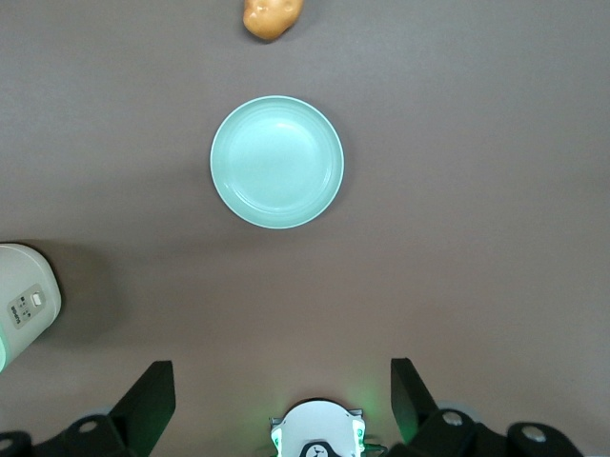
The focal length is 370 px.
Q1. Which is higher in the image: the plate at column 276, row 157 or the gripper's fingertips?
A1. The plate at column 276, row 157

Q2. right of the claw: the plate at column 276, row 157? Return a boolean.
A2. False

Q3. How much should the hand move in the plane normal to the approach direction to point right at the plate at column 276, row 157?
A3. Left 1.6 inches; up 4.3 inches

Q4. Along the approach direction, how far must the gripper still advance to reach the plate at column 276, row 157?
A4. 16.6 inches

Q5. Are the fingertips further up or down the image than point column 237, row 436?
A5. Up

